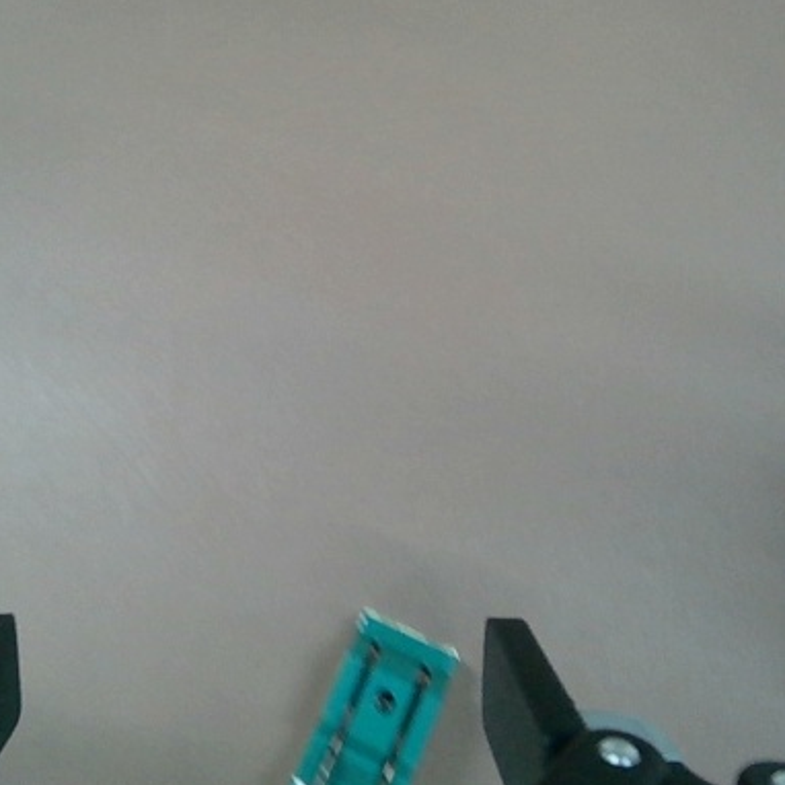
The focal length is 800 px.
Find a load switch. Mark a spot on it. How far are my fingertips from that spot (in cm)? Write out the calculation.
Where the fingertips would meet: pixel (250, 663), depth ≈ 16.4 cm
Load switch: pixel (377, 742), depth ≈ 30.5 cm
Forward = object depth - fingertip depth = 30.5 - 16.4 = 14.1 cm
Right of the fingertips ≈ 4.0 cm
Down from the fingertips ≈ 8.4 cm
Total distance = sqrt(forward^2 + right^2 + down^2) = sqrt(14.1^2 + 4.0^2 + 8.4^2) = 16.9 cm
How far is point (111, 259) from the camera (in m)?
0.450
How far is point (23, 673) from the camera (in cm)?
37.1
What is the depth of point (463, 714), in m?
0.347
